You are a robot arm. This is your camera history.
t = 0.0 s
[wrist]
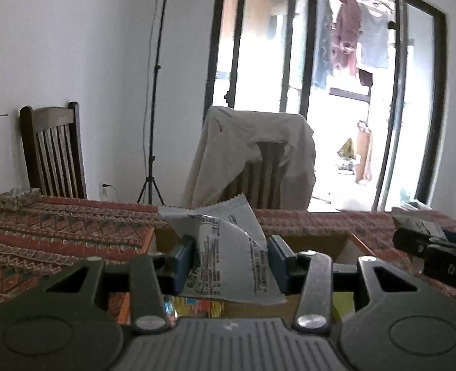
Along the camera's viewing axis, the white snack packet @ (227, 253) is 0.13 m out.
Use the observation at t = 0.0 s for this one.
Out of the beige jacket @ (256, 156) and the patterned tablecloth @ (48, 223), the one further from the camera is the beige jacket.
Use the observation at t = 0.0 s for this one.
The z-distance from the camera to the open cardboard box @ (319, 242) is 0.44 m.
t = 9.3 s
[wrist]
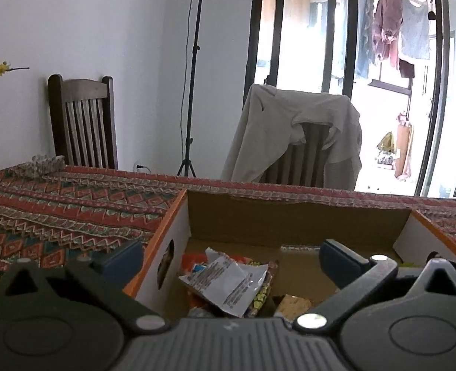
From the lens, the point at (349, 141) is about 1.05 m away.
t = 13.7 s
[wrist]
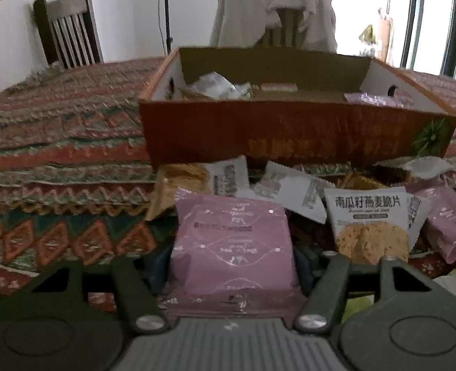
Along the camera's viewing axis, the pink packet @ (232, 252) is 0.13 m out.
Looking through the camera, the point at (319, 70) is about 0.41 m away.
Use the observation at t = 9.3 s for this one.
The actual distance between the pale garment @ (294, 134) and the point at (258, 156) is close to 0.17 m.
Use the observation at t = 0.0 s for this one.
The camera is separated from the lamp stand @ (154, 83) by 1.59 m.
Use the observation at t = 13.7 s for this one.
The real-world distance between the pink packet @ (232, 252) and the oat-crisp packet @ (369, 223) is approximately 0.10 m.
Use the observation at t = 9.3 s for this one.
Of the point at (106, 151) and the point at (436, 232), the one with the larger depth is the point at (106, 151).
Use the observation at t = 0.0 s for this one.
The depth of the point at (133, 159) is 1.84 m.
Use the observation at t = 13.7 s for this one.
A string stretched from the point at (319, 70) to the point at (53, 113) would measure 0.44 m.
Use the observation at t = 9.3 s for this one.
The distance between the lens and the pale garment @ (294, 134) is 1.10 m.
